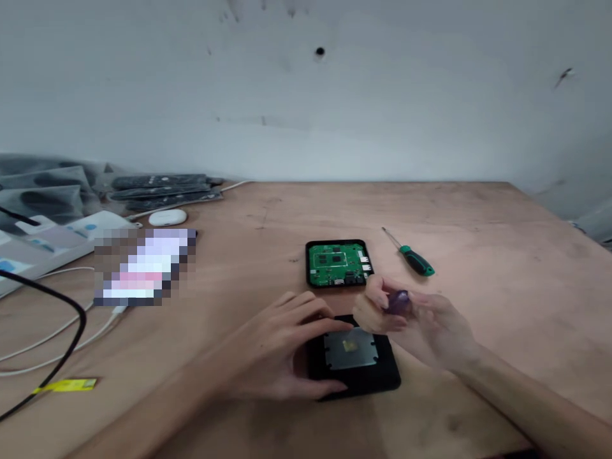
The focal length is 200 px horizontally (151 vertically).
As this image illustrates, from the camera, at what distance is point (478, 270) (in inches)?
12.50

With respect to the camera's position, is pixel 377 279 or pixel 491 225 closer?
pixel 377 279

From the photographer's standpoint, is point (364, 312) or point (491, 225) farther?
point (491, 225)

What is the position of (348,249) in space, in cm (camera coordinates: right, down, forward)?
(8.1, 4.8, 36.2)

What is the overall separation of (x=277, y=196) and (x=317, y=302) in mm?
345

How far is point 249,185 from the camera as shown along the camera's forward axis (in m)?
0.541

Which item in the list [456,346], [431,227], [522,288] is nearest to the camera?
[456,346]

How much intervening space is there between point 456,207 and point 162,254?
2.105ft

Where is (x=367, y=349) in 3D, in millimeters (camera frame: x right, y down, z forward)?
(79, 202, 243)

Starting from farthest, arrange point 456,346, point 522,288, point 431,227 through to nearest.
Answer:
1. point 431,227
2. point 522,288
3. point 456,346

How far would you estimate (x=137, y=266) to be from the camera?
366 millimetres

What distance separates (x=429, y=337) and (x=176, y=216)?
0.480m

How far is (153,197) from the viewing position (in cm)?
47.8

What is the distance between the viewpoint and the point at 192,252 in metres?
0.424

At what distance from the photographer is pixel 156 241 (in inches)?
15.16

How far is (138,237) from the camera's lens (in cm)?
36.7

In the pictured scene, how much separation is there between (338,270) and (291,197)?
26.6 cm

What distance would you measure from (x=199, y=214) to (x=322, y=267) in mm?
305

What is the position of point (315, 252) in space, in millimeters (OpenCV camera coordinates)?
(20, 55, 363)

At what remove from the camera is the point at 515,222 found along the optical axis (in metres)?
0.412

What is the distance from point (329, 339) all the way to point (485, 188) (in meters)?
0.668

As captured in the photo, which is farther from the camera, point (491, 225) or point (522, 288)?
point (491, 225)

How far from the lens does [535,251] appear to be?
1.132 feet
